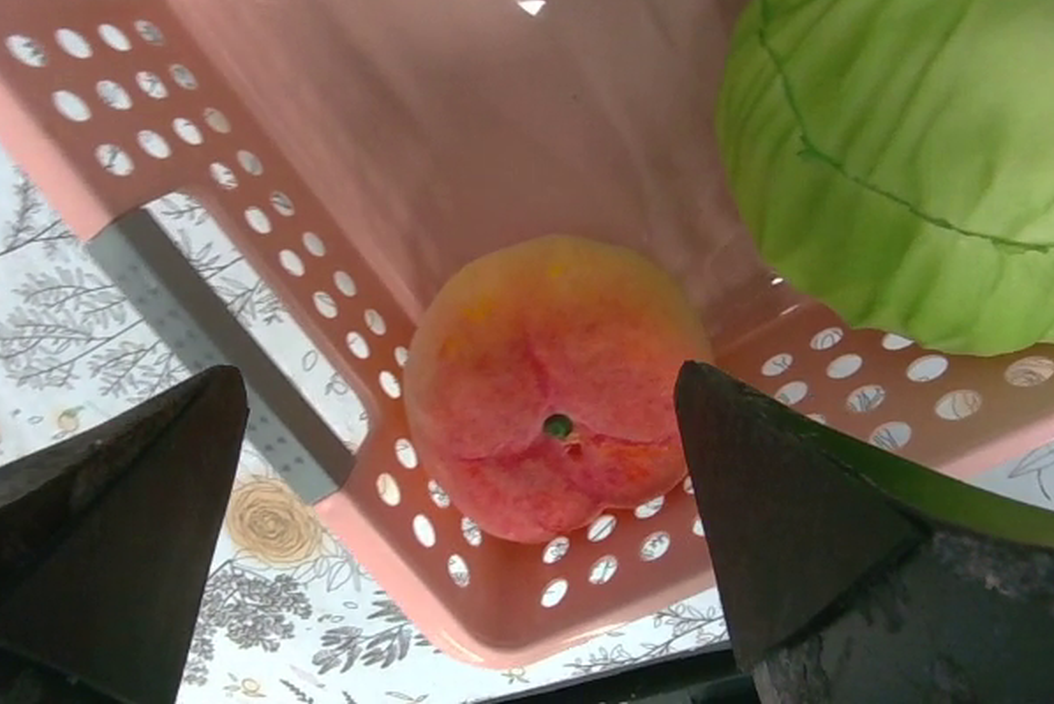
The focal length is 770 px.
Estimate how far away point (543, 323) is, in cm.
17.2
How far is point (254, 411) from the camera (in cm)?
17.5
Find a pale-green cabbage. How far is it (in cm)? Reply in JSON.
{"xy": [963, 104], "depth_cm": 12.2}
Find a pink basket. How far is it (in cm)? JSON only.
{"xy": [408, 37], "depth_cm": 22.0}
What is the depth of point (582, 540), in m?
0.20
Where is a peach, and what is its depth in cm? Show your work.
Position in the image: (557, 334)
Edges: (412, 439), (701, 325)
Size in the image = √((701 - 412)² + (439 - 325)²) = 311 px
Actual size ≈ 7.4 cm
Distance = focal length · actual size / size in the image = 770 · 7.4 / 311 = 18.3 cm
